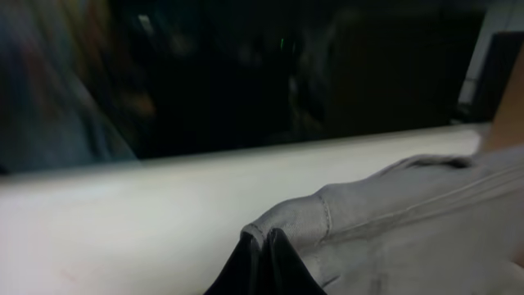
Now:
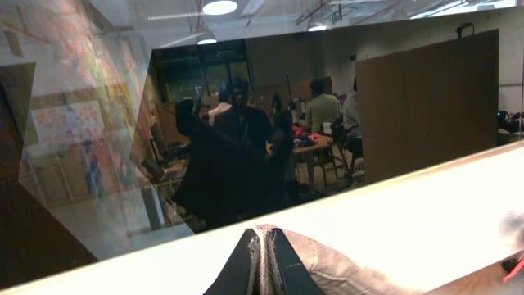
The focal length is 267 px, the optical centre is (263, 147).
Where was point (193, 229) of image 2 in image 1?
[137, 156]
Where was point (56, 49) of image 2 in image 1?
out of view
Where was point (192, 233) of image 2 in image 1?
[136, 159]
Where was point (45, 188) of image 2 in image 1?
out of view
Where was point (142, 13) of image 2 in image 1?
out of view
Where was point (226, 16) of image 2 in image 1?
out of view
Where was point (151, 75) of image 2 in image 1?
out of view
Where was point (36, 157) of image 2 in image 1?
out of view
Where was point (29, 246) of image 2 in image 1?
out of view
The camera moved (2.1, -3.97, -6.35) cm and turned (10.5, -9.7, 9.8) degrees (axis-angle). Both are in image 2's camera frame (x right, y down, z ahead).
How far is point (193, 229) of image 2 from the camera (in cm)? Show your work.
Match in image 1: (137, 156)
Lens distortion: small
Without the rotation = (137, 156) rotated by (-10.5, 9.7, -9.8) degrees = (193, 221)
Disparity in y = 221 - 229 = -8 px, too small to triangulate
Estimated depth: about 61.9 cm
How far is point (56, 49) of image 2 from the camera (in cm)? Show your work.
Match in image 1: out of view, so can't triangulate
Estimated depth: about 50.0 cm
